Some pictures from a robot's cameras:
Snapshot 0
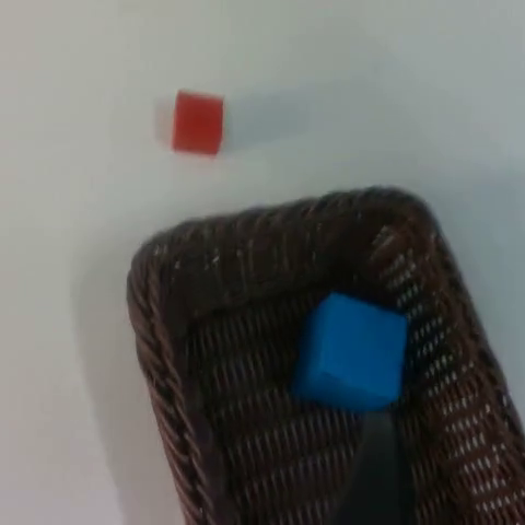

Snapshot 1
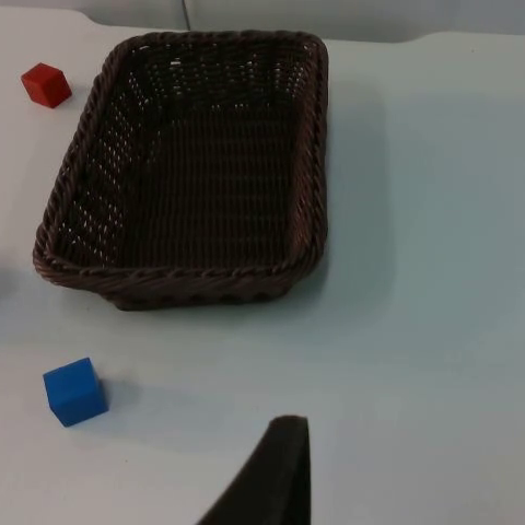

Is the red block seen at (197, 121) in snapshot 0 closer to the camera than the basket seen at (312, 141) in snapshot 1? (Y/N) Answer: Y
